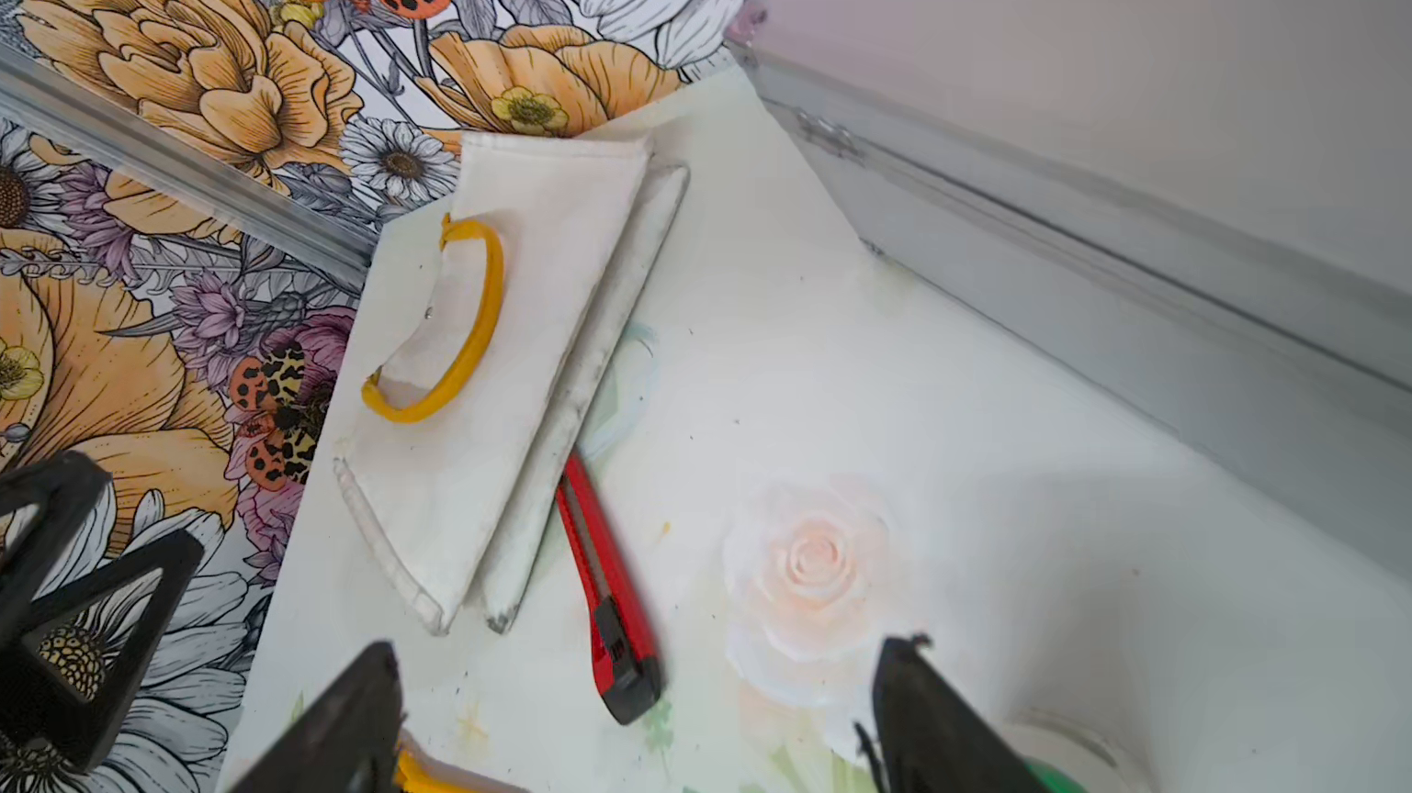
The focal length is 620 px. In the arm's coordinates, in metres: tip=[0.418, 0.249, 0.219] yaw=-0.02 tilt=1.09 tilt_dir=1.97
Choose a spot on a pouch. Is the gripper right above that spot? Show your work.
Pouch: at (530, 308)
Spot straight below the gripper: (966, 662)
Gap right in the picture ≈ -0.256 m
Gap up in the picture ≈ 0.222 m
Picture right, in the arm's axes = (cos(yaw), sin(yaw)) = (cos(-0.02), sin(-0.02)) = (1.000, -0.020)
Picture up, in the arm's axes = (-sin(yaw), cos(yaw)) = (0.020, 1.000)
Move = gap right * picture right + gap up * picture up = -0.256 * (1.000, -0.020) + 0.222 * (0.020, 1.000) = (-0.252, 0.227) m
Goal = tip + move = (0.418, 0.249) + (-0.252, 0.227) = (0.166, 0.476) m
Length of the move = sqrt((-0.252)^2 + 0.227^2) = 0.339 m
Lined up (within 0.02 m)? 0.339 >= 0.02, so no
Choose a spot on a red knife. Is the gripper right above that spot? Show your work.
Red knife: at (604, 584)
Spot straight below the gripper: (966, 662)
Gap right in the picture ≈ -0.183 m
Gap up in the picture ≈ 0.036 m
Picture right, in the arm's axes = (cos(yaw), sin(yaw)) = (cos(-0.02), sin(-0.02)) = (1.000, -0.020)
Picture up, in the arm's axes = (-sin(yaw), cos(yaw)) = (0.020, 1.000)
Move = gap right * picture right + gap up * picture up = -0.183 * (1.000, -0.020) + 0.036 * (0.020, 1.000) = (-0.182, 0.040) m
Goal = tip + move = (0.418, 0.249) + (-0.182, 0.040) = (0.236, 0.289) m
Length of the move = sqrt((-0.182)^2 + 0.040^2) = 0.186 m
Lined up (within 0.02 m)? 0.186 >= 0.02, so no
